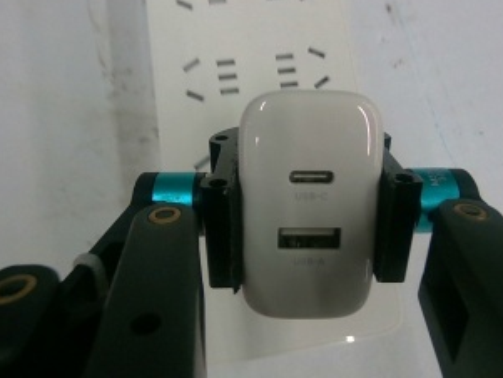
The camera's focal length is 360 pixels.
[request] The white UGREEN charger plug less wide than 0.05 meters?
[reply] yes
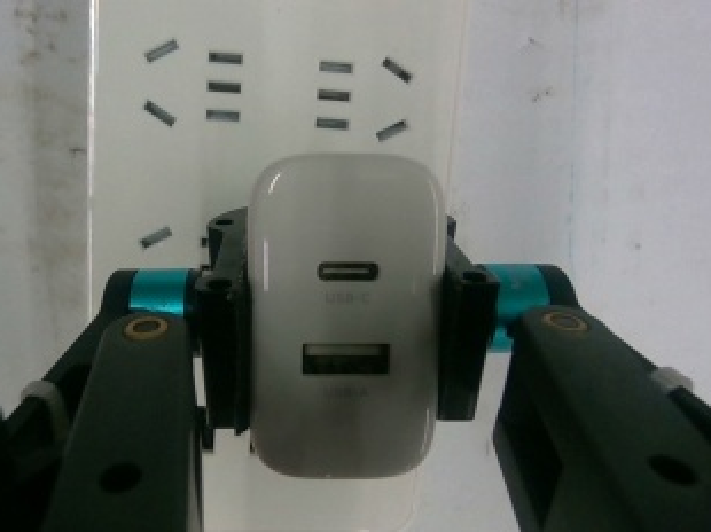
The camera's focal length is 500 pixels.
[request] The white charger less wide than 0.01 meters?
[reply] no
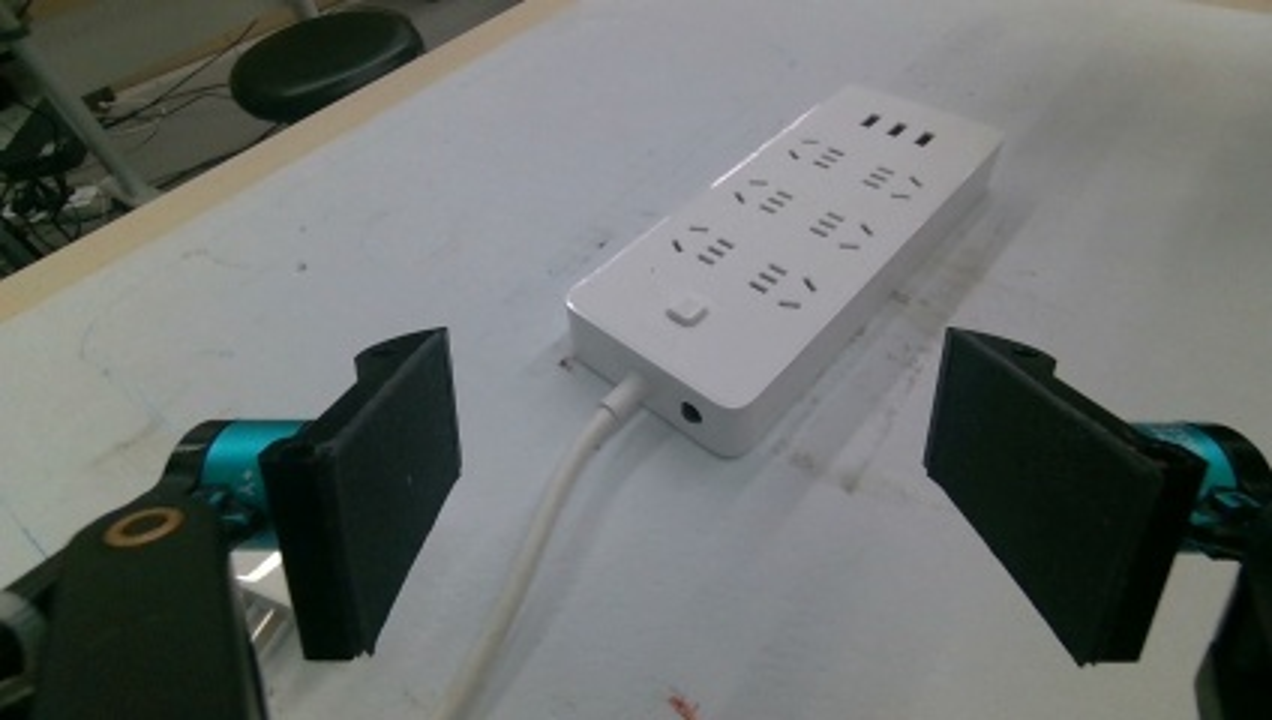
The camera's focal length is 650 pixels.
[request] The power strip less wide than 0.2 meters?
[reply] yes
